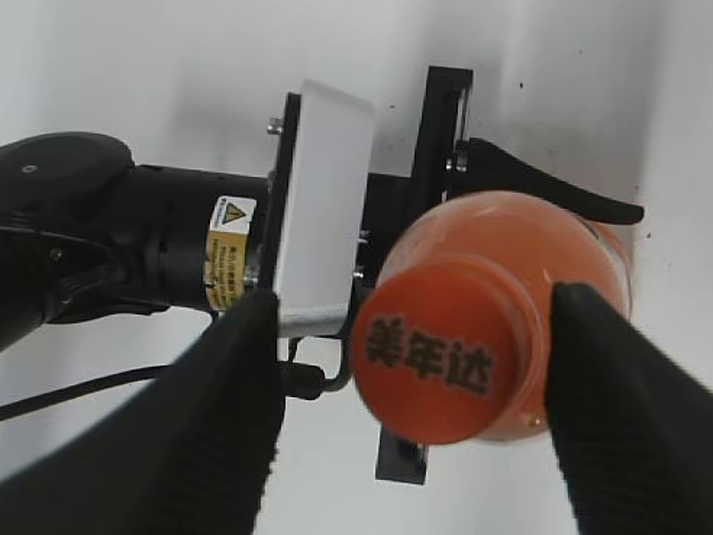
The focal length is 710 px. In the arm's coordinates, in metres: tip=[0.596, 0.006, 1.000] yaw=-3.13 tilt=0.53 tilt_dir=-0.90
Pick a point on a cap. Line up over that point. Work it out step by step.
Cap: at (431, 358)
Spot straight below the gripper: (416, 345)
Offset right in the image ≈ 0.005 m
Offset up in the image ≈ -0.001 m
Image right, in the arm's axes = (cos(yaw), sin(yaw)) = (cos(-3.13), sin(-3.13)) = (-1.000, -0.012)
Image up, in the arm's axes = (-sin(yaw), cos(yaw)) = (0.012, -1.000)
Move = offset right × image right + offset up × image up = 0.005 × (-1.000, -0.012) + (-0.001) × (0.012, -1.000) = (-0.005, 0.001) m
Target = tip + move = (0.596, 0.006) + (-0.005, 0.001) = (0.591, 0.007) m
Length of the move = √((-0.005)² + 0.001²) = 0.005 m
Already lined up (within 0.02 m)? 0.005 < 0.02, so yes
